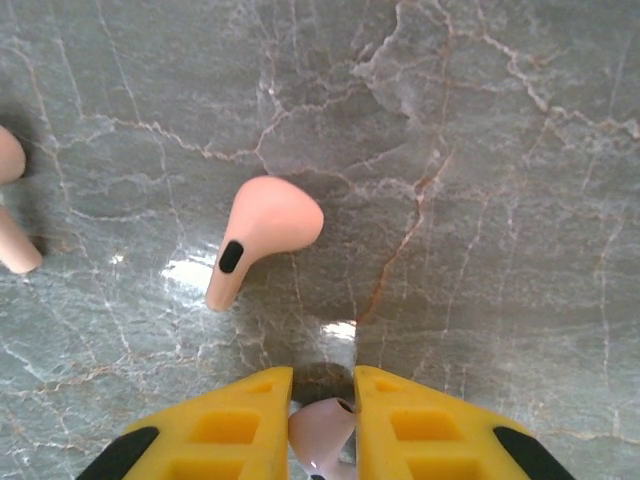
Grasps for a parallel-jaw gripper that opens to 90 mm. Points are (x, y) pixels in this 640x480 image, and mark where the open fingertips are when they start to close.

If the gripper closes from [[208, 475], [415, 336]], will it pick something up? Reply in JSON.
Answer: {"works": false, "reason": "misses"}

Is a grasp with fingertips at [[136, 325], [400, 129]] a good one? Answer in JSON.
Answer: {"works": true}

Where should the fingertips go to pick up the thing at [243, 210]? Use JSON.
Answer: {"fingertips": [[127, 315], [417, 151]]}

